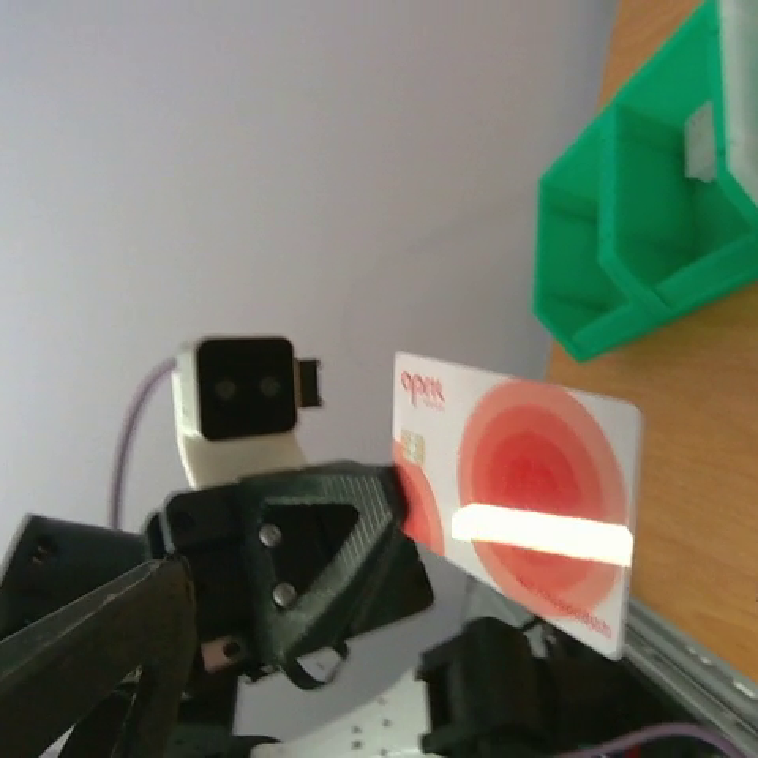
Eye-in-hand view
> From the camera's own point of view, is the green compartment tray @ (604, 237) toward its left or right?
Right.
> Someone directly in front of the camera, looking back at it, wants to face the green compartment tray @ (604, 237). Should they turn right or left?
Left.
